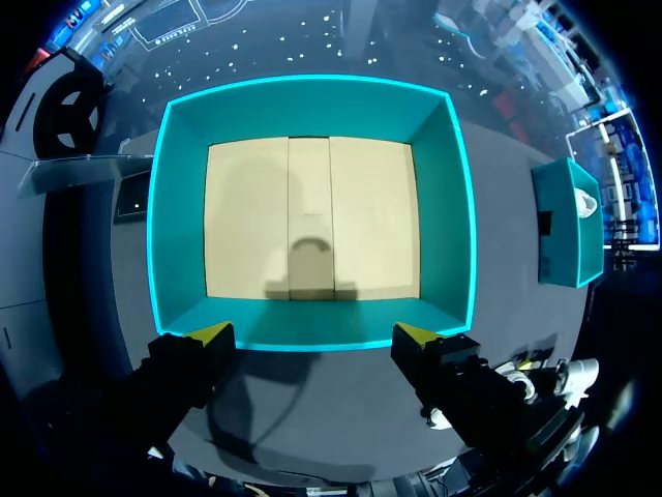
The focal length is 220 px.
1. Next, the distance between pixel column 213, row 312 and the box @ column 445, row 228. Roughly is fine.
Straight line: 33 cm.
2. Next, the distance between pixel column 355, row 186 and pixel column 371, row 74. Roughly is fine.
Straight line: 27 cm.
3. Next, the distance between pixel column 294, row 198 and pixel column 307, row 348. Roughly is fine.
Straight line: 22 cm.
